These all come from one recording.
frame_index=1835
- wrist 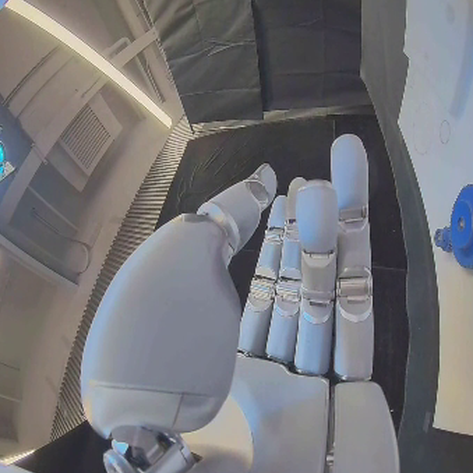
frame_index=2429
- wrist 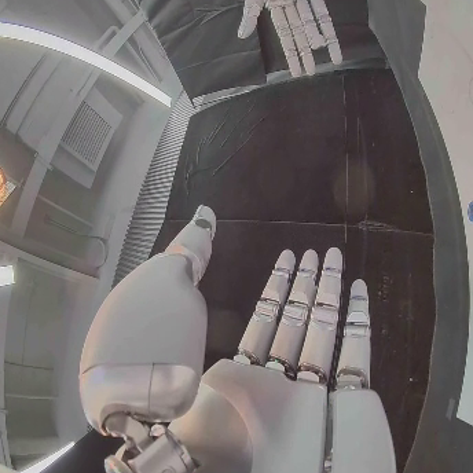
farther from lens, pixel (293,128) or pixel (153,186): pixel (153,186)
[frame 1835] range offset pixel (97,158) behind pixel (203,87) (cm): 34.9
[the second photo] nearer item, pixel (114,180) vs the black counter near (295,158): black counter near (295,158)
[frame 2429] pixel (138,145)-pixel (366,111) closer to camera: pixel (366,111)
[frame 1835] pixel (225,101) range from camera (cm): 108.1
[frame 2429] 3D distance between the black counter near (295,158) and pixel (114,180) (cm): 152.2
